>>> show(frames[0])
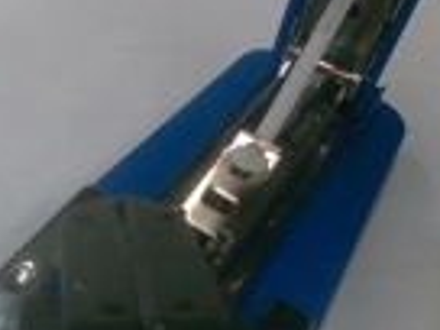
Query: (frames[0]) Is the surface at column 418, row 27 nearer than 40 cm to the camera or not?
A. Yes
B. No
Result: A.
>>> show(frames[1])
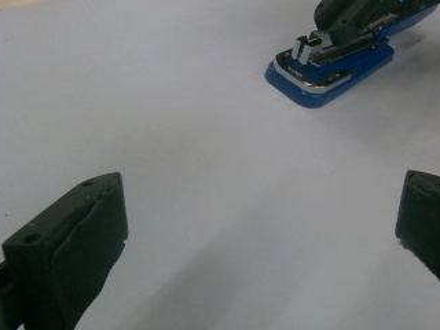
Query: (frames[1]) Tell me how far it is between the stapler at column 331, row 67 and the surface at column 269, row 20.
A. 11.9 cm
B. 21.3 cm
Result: A.
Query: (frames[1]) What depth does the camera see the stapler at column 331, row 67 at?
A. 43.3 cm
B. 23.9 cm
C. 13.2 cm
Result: B.
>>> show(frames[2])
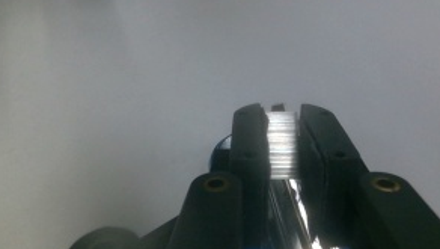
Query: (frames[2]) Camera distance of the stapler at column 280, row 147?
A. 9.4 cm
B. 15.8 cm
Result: A.
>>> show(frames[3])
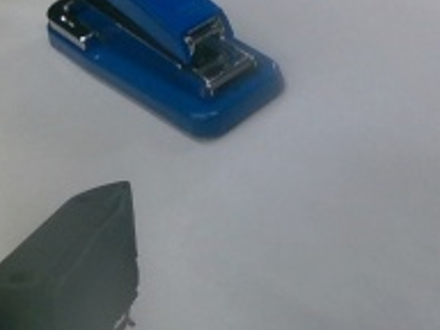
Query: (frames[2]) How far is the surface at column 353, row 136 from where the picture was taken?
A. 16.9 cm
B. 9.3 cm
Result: A.
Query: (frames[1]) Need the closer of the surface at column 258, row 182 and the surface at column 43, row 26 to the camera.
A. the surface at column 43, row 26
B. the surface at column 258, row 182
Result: B.
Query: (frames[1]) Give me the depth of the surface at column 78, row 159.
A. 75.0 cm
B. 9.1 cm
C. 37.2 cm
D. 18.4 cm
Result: D.
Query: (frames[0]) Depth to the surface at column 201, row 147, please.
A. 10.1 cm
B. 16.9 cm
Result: B.
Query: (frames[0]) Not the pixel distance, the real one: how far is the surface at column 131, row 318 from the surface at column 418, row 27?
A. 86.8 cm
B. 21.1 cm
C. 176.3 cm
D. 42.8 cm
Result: B.
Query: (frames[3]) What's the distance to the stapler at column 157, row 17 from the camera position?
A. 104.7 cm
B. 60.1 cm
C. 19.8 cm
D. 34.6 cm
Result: C.
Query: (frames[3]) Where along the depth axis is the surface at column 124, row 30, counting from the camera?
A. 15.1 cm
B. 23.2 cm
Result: B.
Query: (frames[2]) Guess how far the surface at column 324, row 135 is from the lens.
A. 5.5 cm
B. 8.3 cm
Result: B.
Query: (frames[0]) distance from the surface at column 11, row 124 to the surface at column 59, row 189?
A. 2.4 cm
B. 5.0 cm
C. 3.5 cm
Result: A.
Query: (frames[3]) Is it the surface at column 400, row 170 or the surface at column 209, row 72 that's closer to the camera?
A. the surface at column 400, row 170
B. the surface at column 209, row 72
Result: A.
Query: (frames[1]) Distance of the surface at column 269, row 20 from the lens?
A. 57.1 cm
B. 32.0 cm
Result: B.
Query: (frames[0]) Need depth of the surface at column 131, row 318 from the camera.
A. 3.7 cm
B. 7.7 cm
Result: B.
